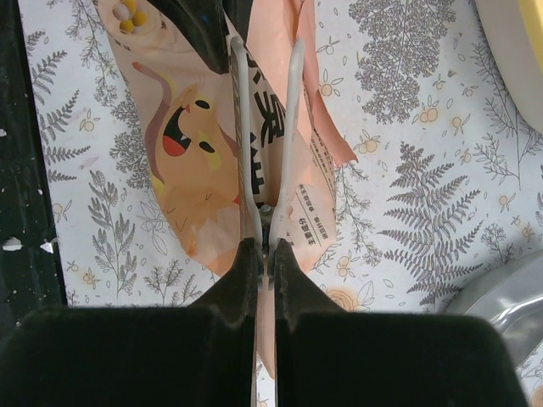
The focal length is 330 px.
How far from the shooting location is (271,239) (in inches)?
5.27

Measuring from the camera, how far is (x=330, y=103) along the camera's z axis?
0.910ft

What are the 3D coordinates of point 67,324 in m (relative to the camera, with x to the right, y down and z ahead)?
(-0.021, 0.012, 0.034)

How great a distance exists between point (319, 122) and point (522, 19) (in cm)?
14.8

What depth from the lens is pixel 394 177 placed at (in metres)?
0.294

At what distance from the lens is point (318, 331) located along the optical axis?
3.5 centimetres

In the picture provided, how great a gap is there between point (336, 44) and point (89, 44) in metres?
0.193

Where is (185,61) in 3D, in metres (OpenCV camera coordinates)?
(-0.048, -0.081, 0.184)

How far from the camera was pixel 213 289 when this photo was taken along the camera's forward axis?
0.092 meters

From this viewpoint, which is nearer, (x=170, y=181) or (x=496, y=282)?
(x=170, y=181)

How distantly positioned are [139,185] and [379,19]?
0.784 ft

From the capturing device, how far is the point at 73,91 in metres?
0.257

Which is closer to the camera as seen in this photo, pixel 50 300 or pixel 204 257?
pixel 204 257

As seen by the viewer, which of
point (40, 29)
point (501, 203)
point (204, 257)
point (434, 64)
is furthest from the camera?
point (501, 203)

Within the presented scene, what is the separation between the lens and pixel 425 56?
278 millimetres

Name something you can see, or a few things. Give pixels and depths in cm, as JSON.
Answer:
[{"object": "silver metal scoop", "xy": [509, 306], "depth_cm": 31.9}, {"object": "white bag clip", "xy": [294, 127], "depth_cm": 12.9}]

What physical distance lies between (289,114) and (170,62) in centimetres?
10.3

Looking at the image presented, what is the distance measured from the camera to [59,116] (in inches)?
10.21
